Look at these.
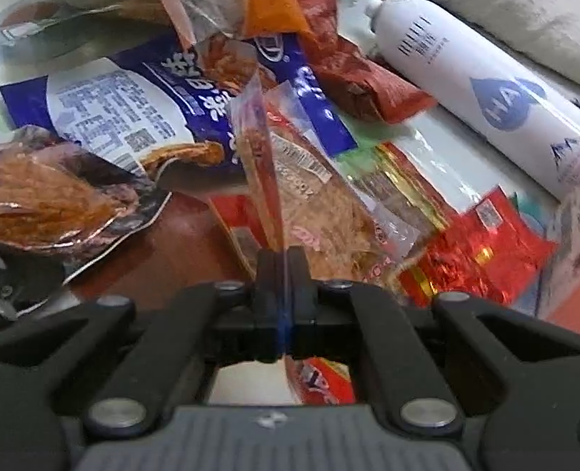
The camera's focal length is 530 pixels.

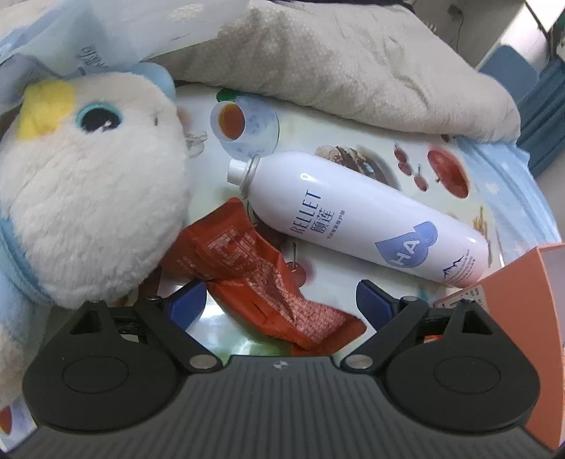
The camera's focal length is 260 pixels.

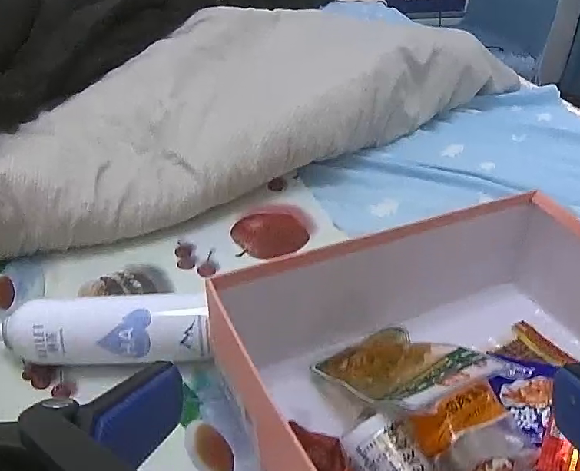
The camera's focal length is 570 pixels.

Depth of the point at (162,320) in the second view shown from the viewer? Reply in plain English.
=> Close to 7.7 centimetres.
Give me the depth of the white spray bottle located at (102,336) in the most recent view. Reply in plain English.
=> Estimated at 46.2 centimetres.
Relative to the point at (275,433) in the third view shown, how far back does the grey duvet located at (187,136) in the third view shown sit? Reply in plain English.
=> My estimate is 33.4 centimetres.
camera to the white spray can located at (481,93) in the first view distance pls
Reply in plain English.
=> That's 33.1 centimetres.
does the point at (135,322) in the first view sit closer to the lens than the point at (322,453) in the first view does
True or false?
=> False.
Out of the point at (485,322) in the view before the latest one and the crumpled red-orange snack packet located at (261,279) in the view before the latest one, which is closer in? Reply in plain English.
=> It looks like the point at (485,322) in the view before the latest one is nearer.
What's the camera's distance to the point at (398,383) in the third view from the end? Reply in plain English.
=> 6.8 centimetres, roughly.
